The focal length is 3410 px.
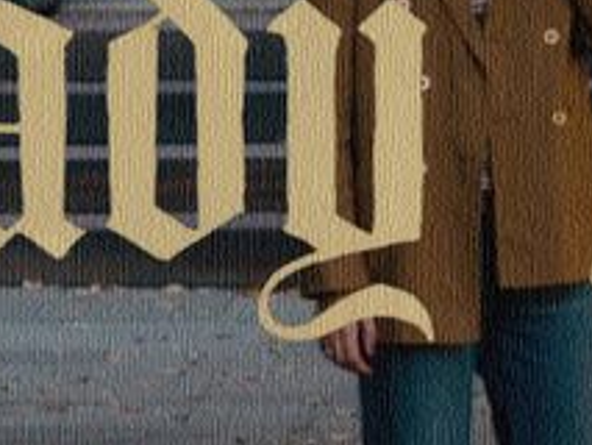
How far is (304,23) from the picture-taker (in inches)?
205

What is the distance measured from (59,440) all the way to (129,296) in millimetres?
2599

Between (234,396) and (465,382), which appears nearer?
(465,382)

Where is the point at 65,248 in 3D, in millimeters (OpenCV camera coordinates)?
(-792, 90, 11789)

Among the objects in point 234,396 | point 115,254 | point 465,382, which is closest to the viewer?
point 465,382

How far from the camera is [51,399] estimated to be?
9674mm

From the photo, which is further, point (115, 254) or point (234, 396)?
point (115, 254)

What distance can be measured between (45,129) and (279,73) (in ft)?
3.92

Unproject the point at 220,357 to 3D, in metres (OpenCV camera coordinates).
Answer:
(-0.23, 0.41, 10.39)

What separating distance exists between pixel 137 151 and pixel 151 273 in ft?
1.57

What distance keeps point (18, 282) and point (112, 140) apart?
0.61 meters

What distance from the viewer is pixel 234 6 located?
14.0 meters

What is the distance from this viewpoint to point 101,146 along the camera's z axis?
12650 mm

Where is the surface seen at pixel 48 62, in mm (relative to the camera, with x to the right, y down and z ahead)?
(-933, -605, 12934)

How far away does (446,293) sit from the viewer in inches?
202

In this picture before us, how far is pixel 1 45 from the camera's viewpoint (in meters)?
12.9

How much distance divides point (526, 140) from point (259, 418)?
4.20 meters

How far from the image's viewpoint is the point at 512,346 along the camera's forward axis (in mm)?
5205

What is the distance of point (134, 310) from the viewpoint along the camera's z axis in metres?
11.3

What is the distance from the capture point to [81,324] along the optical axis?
11.0 meters

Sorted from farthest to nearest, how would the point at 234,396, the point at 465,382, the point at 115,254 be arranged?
1. the point at 115,254
2. the point at 234,396
3. the point at 465,382

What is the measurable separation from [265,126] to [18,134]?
92 cm
